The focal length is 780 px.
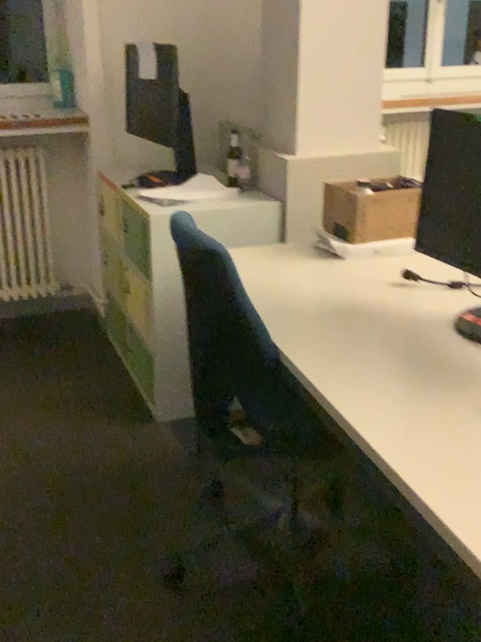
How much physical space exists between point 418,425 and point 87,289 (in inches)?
113

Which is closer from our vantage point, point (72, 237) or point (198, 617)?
point (198, 617)

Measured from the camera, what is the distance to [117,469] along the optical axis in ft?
8.69

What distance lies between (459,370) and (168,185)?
168 cm

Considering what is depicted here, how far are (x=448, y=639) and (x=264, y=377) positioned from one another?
2.28ft

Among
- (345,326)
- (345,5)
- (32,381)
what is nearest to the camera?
(345,326)

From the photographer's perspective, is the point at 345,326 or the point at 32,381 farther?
the point at 32,381

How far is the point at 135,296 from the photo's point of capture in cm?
306

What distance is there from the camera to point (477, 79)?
4.26 m

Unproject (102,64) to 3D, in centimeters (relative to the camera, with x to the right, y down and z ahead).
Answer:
(-63, -116, 350)

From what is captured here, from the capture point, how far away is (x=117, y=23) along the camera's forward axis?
335 cm

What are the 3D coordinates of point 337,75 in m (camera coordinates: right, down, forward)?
(0.35, -0.87, 2.77)

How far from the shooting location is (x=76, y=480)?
2.58 m

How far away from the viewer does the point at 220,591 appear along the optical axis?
2102mm

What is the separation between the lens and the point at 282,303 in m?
2.04

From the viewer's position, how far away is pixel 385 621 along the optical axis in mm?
2001

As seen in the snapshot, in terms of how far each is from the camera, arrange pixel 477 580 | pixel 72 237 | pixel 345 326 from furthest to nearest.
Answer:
pixel 72 237 → pixel 345 326 → pixel 477 580

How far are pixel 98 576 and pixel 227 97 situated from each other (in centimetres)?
222

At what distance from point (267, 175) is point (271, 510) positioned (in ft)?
4.31

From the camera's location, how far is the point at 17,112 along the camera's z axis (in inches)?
138

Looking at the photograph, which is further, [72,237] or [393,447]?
[72,237]

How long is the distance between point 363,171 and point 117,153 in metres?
1.31

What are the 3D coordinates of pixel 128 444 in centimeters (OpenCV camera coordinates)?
(-40, 44, 282)
